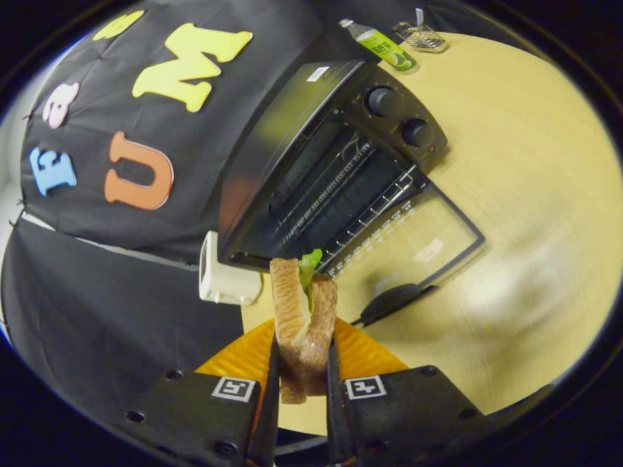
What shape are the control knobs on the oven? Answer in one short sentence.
The knobs are round.
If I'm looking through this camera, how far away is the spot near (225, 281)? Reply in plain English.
48.7 cm from the camera.
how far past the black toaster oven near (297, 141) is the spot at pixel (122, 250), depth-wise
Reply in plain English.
51.9 cm behind.
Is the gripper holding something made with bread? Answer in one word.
Yes
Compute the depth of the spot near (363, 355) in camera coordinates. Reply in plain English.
About 9.0 cm from the camera.
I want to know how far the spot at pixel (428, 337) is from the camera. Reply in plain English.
20.3 cm from the camera.
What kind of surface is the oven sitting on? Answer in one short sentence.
It is sitting on a light, wood-coloured tabletop.
